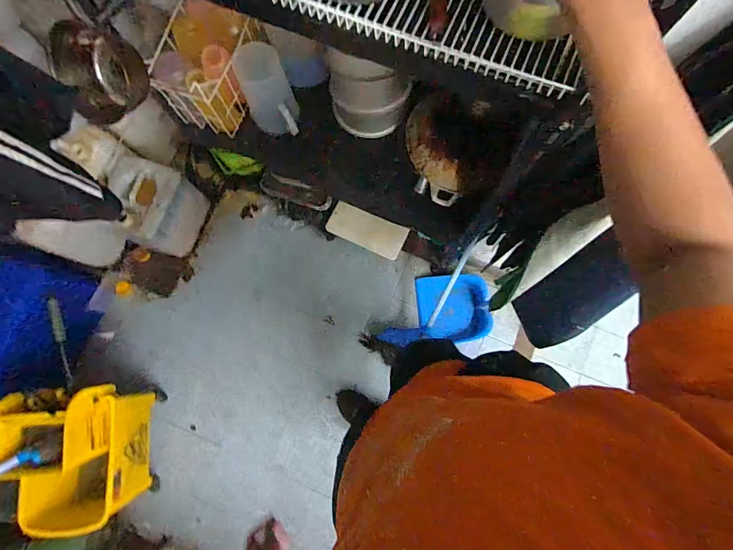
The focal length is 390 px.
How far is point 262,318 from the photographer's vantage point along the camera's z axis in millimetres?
1617

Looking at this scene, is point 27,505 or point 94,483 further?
point 94,483

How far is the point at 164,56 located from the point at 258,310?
3.098 ft

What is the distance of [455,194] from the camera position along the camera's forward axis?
107.5cm

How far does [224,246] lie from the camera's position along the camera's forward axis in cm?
163.2

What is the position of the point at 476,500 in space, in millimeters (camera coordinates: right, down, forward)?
(121, 248, 425)

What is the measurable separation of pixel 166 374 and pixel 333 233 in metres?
0.895

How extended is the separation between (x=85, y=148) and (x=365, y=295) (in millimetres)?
1114

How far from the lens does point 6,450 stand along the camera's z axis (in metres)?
1.084

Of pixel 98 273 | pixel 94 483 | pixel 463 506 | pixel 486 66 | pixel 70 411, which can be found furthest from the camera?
pixel 98 273

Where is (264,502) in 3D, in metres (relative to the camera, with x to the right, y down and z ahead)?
(-0.376, 0.834, 1.419)

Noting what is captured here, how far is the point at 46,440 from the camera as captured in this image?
3.807 ft

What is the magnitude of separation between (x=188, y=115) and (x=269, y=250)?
2.045ft

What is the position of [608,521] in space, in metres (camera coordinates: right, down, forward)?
(0.215, 0.219, 0.342)

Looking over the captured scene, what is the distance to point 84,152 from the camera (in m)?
1.318

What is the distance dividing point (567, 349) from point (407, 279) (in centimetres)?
63.6

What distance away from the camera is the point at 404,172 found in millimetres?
1371

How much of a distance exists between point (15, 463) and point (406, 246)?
1.363 meters

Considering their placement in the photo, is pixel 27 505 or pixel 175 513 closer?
pixel 27 505

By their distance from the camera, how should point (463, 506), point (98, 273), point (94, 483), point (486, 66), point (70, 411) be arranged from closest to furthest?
point (463, 506), point (486, 66), point (70, 411), point (94, 483), point (98, 273)

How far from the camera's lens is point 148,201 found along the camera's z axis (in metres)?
1.363

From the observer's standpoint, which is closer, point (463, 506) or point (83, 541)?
point (463, 506)

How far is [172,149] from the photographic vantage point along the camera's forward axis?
1.620 metres
